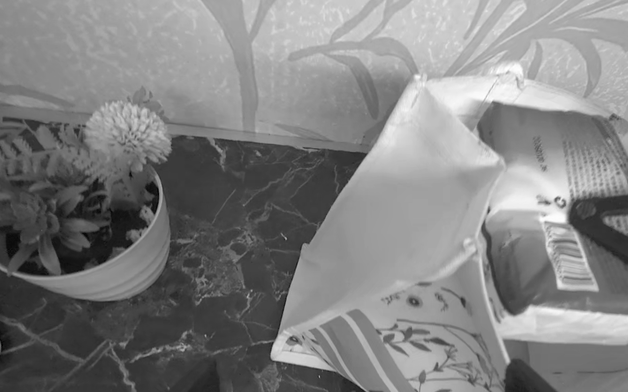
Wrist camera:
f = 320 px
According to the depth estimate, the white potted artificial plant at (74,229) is 27.0 cm from the camera.
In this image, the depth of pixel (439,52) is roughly 44.5 cm.
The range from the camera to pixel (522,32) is 41.5 cm.
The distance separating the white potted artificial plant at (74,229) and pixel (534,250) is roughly 31.5 cm.
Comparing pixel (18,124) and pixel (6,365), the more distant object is pixel (6,365).
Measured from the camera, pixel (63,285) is 29.9 cm away.
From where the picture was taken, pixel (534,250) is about 15.4 cm away.
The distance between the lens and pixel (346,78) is 48.4 cm.
